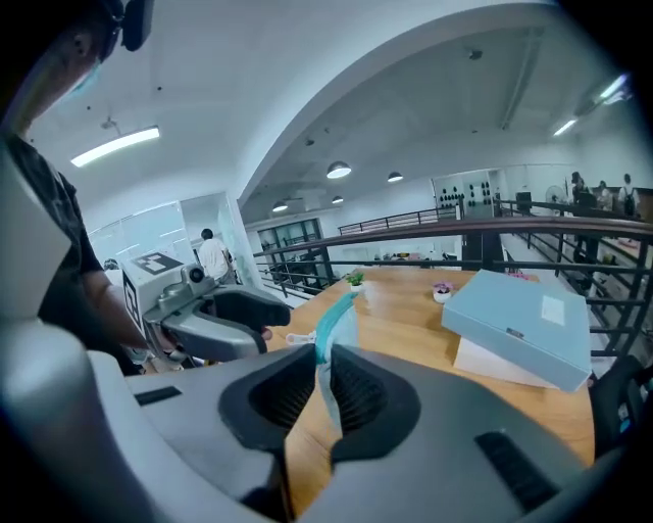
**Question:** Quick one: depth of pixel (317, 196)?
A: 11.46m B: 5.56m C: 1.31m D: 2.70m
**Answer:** B

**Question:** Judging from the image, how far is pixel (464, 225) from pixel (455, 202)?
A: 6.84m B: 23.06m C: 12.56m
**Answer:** A

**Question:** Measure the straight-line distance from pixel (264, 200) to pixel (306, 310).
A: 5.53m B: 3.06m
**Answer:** A

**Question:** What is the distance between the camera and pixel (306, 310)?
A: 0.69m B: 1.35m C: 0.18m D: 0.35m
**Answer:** A

